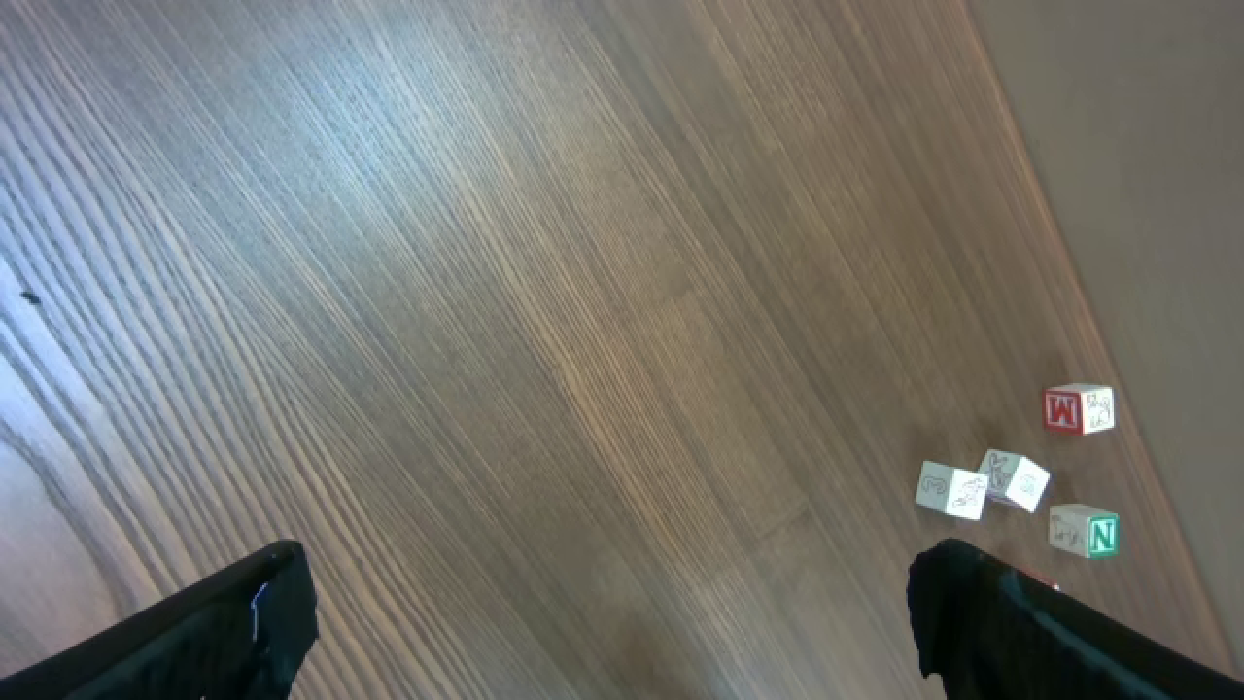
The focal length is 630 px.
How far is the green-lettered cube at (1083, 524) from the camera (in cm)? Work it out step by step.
Actual span ≈ 3.7 cm
Edges: (1083, 504), (1083, 557)
Apparent span = 557 - 504 = 53 px
Depth = focal length * actual span / apparent span = 630 * 3.7 / 53 = 44.0 cm
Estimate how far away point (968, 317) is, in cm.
44.8
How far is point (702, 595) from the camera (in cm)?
38.9
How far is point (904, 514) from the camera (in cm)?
43.3
